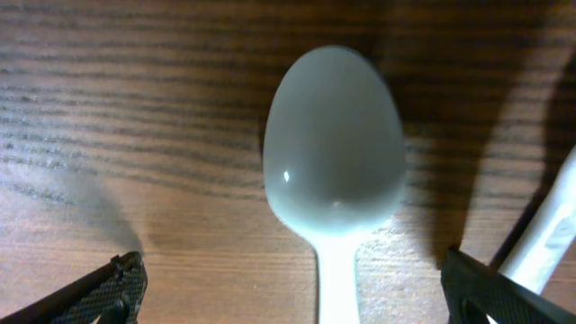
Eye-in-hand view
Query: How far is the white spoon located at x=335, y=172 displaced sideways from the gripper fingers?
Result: 1.1 cm to the right.
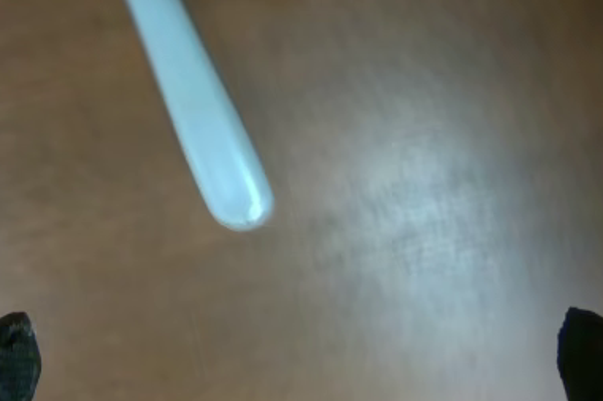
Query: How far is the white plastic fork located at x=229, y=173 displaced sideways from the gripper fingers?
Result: 1.8 cm to the left.
